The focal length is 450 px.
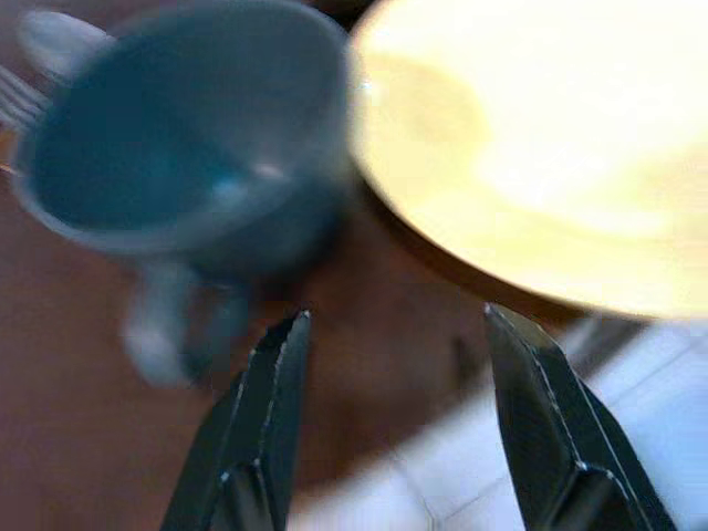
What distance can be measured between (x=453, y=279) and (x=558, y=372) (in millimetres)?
77

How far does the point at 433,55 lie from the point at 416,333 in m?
0.122

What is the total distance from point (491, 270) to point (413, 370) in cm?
3.8

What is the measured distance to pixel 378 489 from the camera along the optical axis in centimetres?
12.1

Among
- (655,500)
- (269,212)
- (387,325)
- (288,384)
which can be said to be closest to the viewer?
(655,500)

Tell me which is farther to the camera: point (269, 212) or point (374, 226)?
point (374, 226)

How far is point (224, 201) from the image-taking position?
0.182 meters

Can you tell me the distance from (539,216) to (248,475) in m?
0.123

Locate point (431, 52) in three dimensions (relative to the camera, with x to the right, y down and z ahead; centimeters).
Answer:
(3.1, -9.1, 19.3)

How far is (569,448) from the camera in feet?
0.218

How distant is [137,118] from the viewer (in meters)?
0.159

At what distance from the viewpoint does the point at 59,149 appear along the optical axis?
137 mm

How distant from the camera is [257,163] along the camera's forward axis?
0.181 metres

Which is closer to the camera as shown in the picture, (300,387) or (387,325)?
(300,387)

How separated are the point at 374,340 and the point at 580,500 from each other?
3.28 inches

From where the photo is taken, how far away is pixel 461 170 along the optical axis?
165 millimetres

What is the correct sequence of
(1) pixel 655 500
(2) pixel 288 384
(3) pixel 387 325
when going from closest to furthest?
(1) pixel 655 500, (2) pixel 288 384, (3) pixel 387 325

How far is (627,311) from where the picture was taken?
0.125m

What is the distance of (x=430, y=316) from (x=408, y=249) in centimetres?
2.8

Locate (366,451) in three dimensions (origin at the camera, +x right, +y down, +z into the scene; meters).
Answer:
(0.002, 0.052, 0.126)

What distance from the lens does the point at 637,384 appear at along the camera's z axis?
723mm

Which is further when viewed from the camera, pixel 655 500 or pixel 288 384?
pixel 288 384

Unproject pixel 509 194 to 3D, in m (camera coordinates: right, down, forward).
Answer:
(0.052, -0.024, 0.158)
